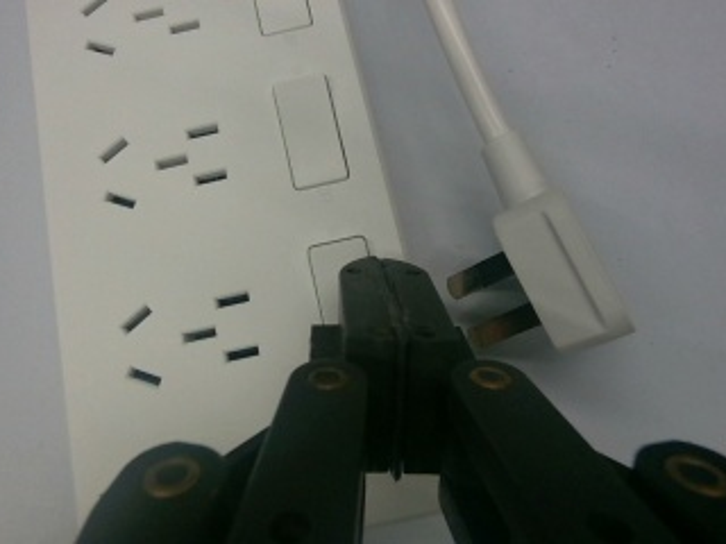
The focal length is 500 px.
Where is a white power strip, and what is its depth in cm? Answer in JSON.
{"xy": [216, 196], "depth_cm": 12.0}
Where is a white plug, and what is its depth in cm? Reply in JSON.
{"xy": [550, 259], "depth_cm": 10.2}
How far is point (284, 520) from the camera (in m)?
0.050
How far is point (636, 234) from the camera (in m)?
0.136
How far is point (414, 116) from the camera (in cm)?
14.7
